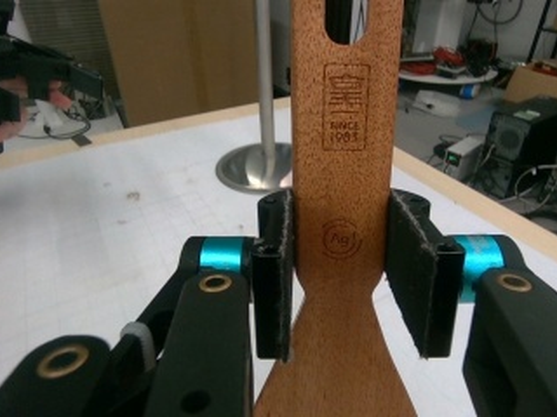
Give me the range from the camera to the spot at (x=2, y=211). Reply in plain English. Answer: The camera is 46.6 cm from the spot at (x=2, y=211).
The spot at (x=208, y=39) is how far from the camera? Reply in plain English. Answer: 183.9 cm from the camera.
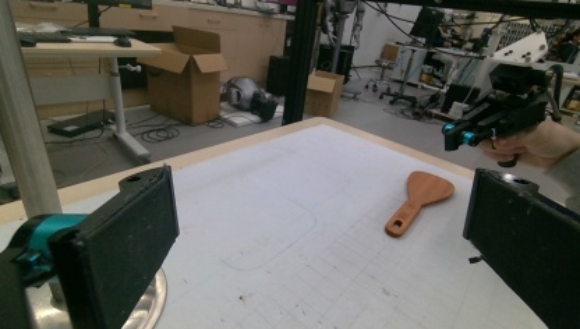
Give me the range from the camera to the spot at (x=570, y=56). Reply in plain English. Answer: The camera is 379.2 cm from the spot at (x=570, y=56).
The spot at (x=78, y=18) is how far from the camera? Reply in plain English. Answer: 191.8 cm from the camera.
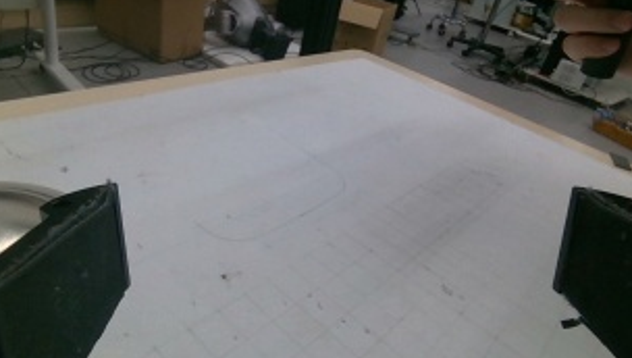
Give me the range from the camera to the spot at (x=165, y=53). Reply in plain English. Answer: The camera is 218.1 cm from the spot at (x=165, y=53).
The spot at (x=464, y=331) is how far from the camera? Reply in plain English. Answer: 27.6 cm from the camera.
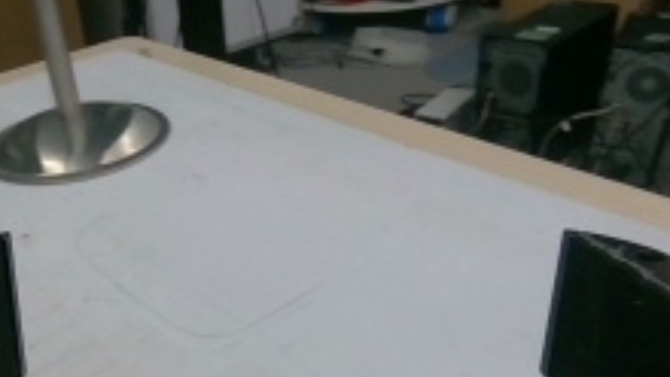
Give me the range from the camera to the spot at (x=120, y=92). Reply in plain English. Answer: The camera is 59.0 cm from the spot at (x=120, y=92).
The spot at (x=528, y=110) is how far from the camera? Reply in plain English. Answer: 168.0 cm from the camera.
